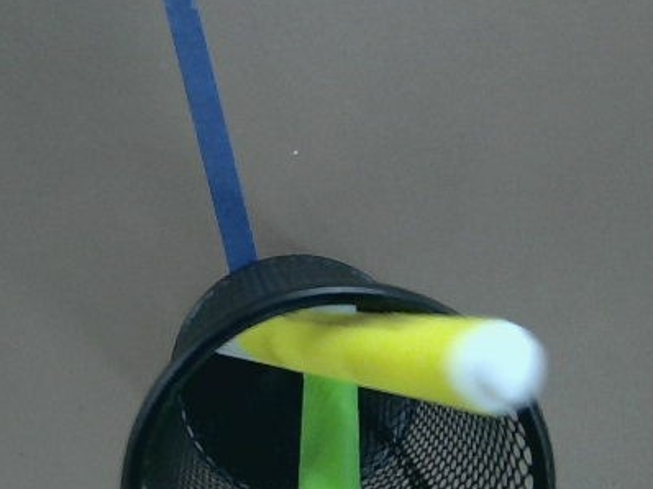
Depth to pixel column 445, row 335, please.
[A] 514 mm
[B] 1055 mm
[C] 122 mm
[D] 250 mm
C
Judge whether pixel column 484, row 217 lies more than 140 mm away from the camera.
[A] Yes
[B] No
A
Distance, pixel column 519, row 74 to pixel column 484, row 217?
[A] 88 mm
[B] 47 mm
B
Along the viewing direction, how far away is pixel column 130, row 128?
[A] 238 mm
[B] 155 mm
A
